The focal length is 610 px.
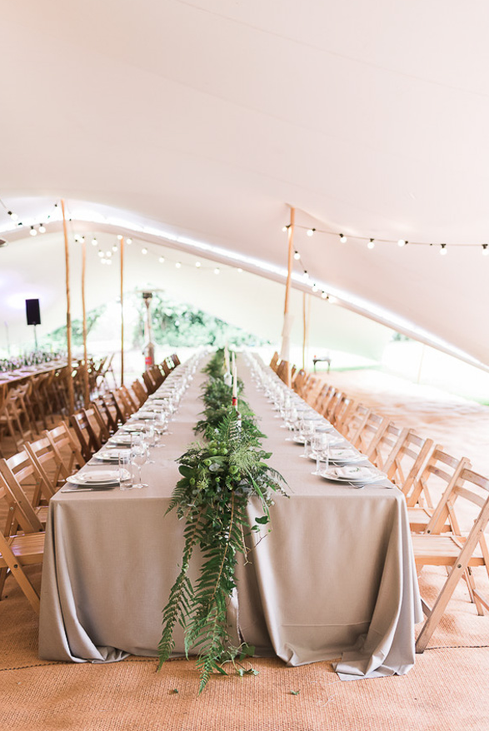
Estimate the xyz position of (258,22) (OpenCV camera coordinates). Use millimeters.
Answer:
(70, -1697, 3028)

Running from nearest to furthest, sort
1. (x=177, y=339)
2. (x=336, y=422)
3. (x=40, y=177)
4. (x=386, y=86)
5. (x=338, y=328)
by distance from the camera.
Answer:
(x=386, y=86) → (x=336, y=422) → (x=40, y=177) → (x=338, y=328) → (x=177, y=339)

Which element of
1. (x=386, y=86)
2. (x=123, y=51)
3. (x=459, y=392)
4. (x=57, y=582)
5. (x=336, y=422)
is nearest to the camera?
(x=57, y=582)

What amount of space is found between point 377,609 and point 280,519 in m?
0.58

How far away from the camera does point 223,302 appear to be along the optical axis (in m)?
16.9

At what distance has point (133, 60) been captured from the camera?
13.1 feet

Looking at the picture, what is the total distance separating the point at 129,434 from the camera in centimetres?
395

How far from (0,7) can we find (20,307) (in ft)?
34.2

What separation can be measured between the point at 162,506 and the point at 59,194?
6.94m

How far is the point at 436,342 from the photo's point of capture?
10747mm

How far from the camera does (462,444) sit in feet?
24.4

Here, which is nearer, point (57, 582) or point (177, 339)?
point (57, 582)

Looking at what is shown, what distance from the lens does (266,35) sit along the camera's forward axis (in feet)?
10.3

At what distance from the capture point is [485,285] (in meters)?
5.73

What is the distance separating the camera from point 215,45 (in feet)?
11.3

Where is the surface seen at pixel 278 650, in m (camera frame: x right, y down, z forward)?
(0.15, 1.25, 2.64)

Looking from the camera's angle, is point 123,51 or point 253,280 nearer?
point 123,51

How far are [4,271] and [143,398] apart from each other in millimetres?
5339

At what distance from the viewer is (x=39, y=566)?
150 inches

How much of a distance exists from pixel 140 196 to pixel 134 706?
22.1ft

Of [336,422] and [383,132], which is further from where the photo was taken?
[336,422]

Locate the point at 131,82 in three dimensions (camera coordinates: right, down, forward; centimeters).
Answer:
(-81, -201, 435)

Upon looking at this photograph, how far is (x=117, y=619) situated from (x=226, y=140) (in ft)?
12.2
